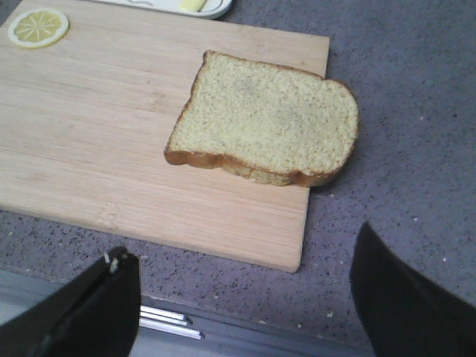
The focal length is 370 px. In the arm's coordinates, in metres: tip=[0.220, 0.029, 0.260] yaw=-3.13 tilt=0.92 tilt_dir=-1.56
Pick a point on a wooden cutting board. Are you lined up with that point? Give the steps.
Wooden cutting board: pixel (91, 103)
Where the gripper would land if lowered vertically: (246, 338)
Gap right in the image ≈ -0.132 m
Gap up in the image ≈ 0.190 m
Image right, in the arm's axes = (cos(yaw), sin(yaw)) = (cos(-3.13), sin(-3.13)) = (-1.000, -0.012)
Image up, in the arm's axes = (-sin(yaw), cos(yaw)) = (0.012, -1.000)
Move = gap right × image right + gap up × image up = -0.132 × (-1.000, -0.012) + 0.190 × (0.012, -1.000) = (0.134, -0.188) m
Goal = tip + move = (0.220, 0.029) + (0.134, -0.188) = (0.354, -0.159) m
Length of the move = √(0.134² + (-0.188)²) = 0.231 m
Lined up (within 0.02 m)? 0.231 ≥ 0.02, so no
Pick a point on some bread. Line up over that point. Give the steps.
Bread: pixel (270, 123)
Where the gripper would land if lowered vertically: (246, 338)
Gap right in the image ≈ 0.023 m
Gap up in the image ≈ 0.155 m
Image right, in the arm's axes = (cos(yaw), sin(yaw)) = (cos(-3.13), sin(-3.13)) = (-1.000, -0.012)
Image up, in the arm's axes = (-sin(yaw), cos(yaw)) = (0.012, -1.000)
Move = gap right × image right + gap up × image up = 0.023 × (-1.000, -0.012) + 0.155 × (0.012, -1.000) = (-0.021, -0.155) m
Goal = tip + move = (0.220, 0.029) + (-0.021, -0.155) = (0.199, -0.126) m
Length of the move = √((-0.021)² + (-0.155)²) = 0.156 m
Lined up to begin with (within 0.02 m)? 0.156 ≥ 0.02, so no
